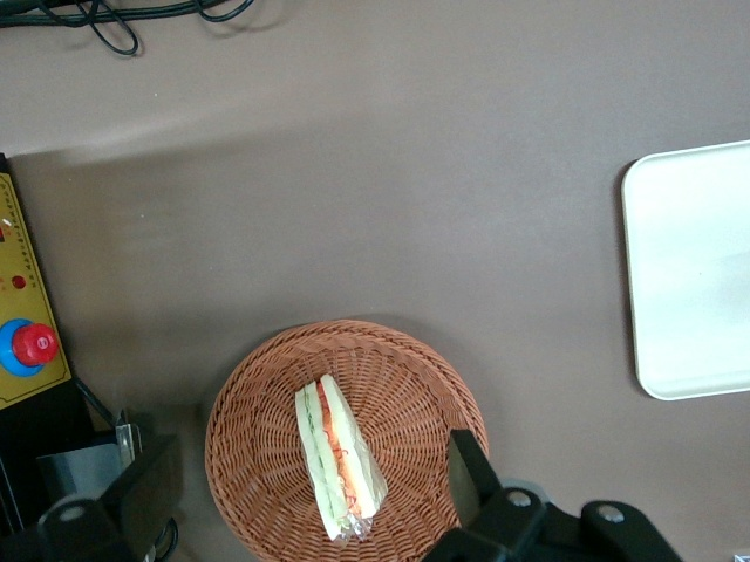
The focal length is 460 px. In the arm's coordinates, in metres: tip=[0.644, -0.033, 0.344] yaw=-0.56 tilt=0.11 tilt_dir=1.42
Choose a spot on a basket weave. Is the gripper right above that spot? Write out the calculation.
Basket weave: at (407, 397)
Where the gripper would land: (379, 314)
Gap right in the picture ≈ 0.030 m
Gap up in the picture ≈ -0.091 m
Picture right, in the arm's axes = (cos(yaw), sin(yaw)) = (cos(-0.56), sin(-0.56)) = (0.847, -0.531)
Picture up, in the arm's axes = (-sin(yaw), cos(yaw)) = (0.531, 0.847)
Move = gap right × picture right + gap up × picture up = 0.030 × (0.847, -0.531) + (-0.091) × (0.531, 0.847) = (-0.023, -0.093) m
New position = tip + move = (0.644, -0.033) + (-0.023, -0.093) = (0.621, -0.126) m
Length of the move = √((-0.023)² + (-0.093)²) = 0.096 m
Lined up (within 0.02 m)? 0.096 ≥ 0.02, so no
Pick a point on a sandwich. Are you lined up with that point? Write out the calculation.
Sandwich: at (349, 488)
Where the gripper would land: (379, 314)
Gap right in the picture ≈ -0.024 m
Gap up in the picture ≈ -0.144 m
Picture right, in the arm's axes = (cos(yaw), sin(yaw)) = (cos(-0.56), sin(-0.56)) = (0.847, -0.531)
Picture up, in the arm's axes = (-sin(yaw), cos(yaw)) = (0.531, 0.847)
Move = gap right × picture right + gap up × picture up = -0.024 × (0.847, -0.531) + (-0.144) × (0.531, 0.847) = (-0.097, -0.109) m
New position = tip + move = (0.644, -0.033) + (-0.097, -0.109) = (0.547, -0.142) m
Length of the move = √((-0.097)² + (-0.109)²) = 0.146 m
Lined up (within 0.02 m)? 0.146 ≥ 0.02, so no
